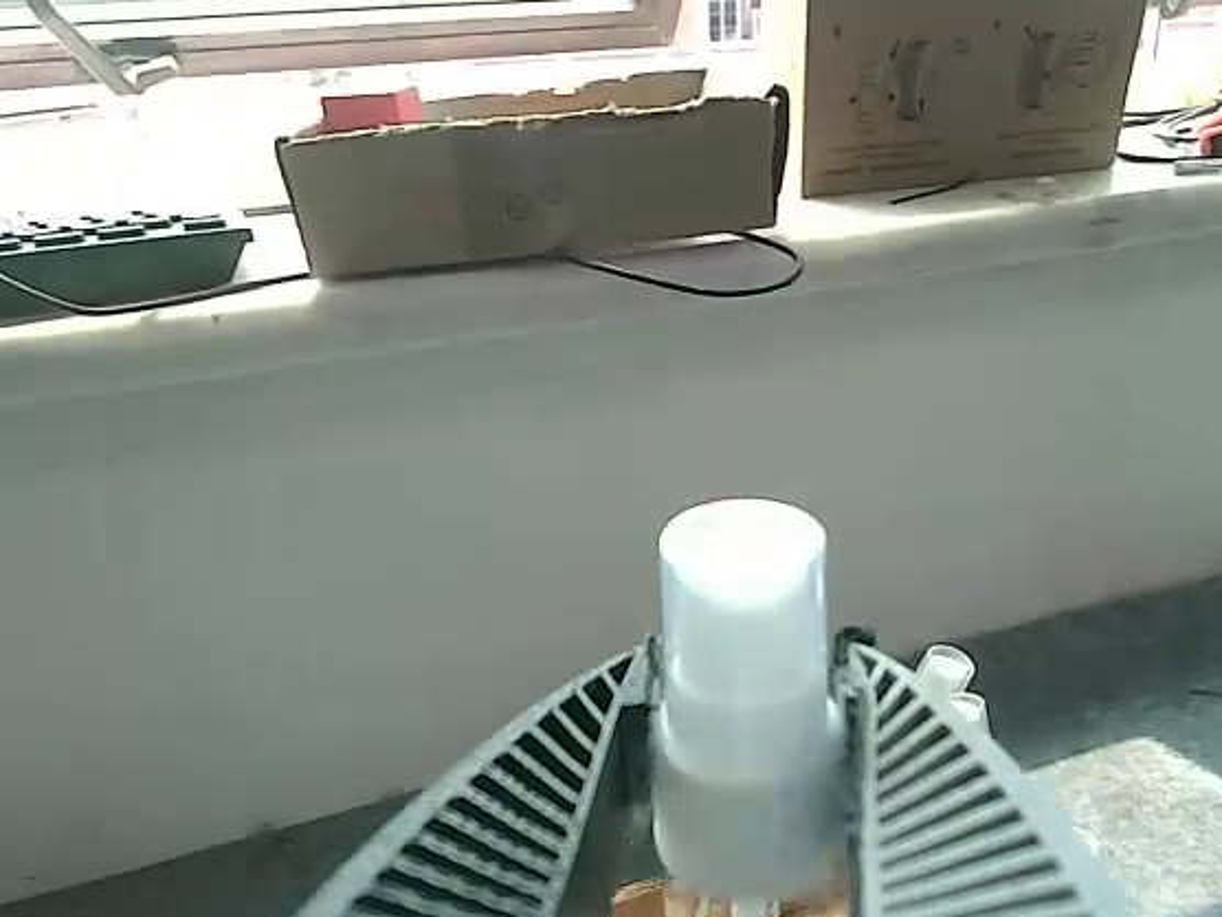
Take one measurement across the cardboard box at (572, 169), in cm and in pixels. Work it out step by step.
Real size ≈ 17.4 cm
Endpoints: (293, 206), (772, 143)
Size in pixels = √((772 − 293)² + (206 − 143)²) = 483 px
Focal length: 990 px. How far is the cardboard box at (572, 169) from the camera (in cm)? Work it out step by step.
Depth = focal length × real size ÷ size in pixels = 990 × 17.4 ÷ 483 = 35.7 cm
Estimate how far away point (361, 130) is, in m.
0.35
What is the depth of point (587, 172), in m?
0.36
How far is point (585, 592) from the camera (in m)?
0.49
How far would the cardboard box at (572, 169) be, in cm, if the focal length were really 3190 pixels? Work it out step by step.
Depth = focal length × real size ÷ size in pixels = 3190 × 17.4 ÷ 483 = 114.9 cm
